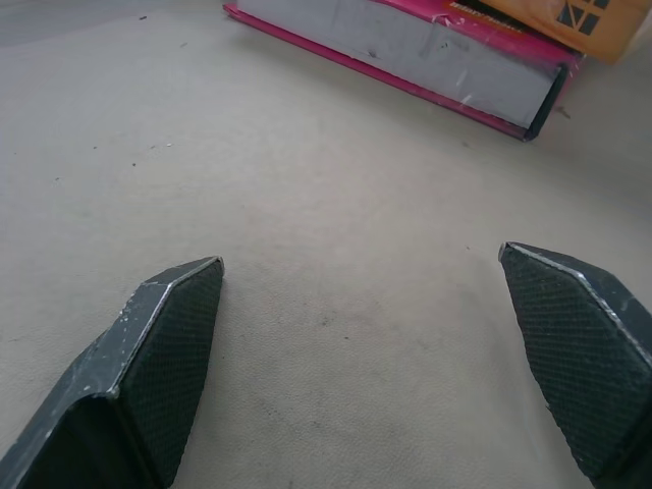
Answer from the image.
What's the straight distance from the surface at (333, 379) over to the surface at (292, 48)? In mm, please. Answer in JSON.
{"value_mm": 163}
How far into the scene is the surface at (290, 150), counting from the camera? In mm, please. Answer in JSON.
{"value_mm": 143}
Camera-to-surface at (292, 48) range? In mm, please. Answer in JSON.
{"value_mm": 193}
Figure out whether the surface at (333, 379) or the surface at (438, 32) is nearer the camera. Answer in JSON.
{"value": "surface at (333, 379)"}
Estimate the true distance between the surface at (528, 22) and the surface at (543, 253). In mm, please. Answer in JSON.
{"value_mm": 115}
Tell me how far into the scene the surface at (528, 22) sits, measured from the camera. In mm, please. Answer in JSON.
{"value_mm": 154}
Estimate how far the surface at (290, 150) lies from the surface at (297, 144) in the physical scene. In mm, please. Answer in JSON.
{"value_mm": 5}
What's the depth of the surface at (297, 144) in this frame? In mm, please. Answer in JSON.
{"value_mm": 145}
